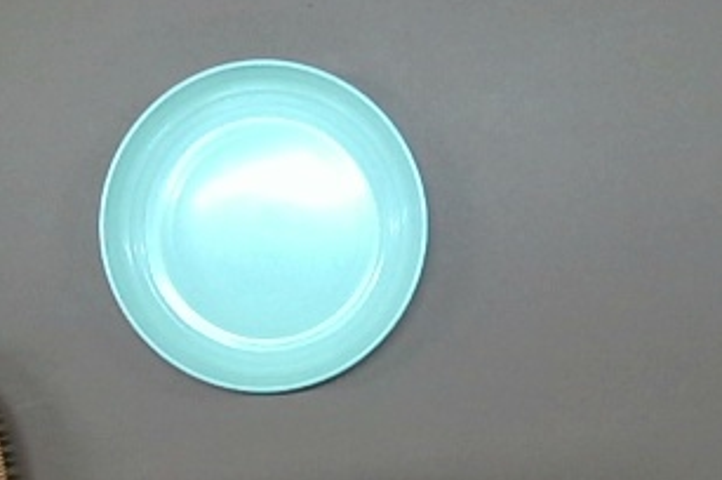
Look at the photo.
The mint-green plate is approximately 19.8 cm in width.
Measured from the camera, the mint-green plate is 56.3 cm away.
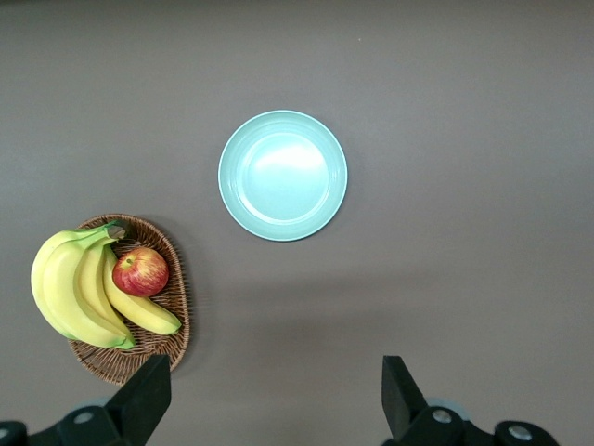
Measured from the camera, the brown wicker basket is 58.7 cm away.
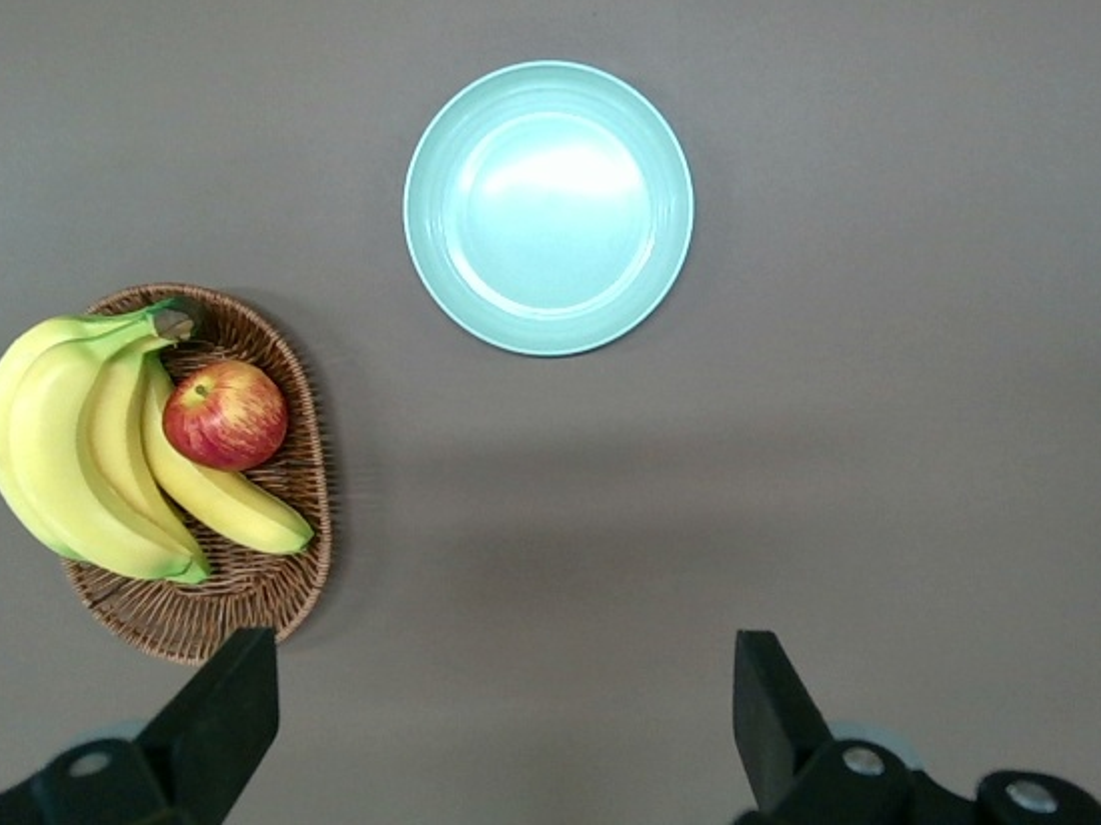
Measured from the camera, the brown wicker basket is 57.5 cm away.
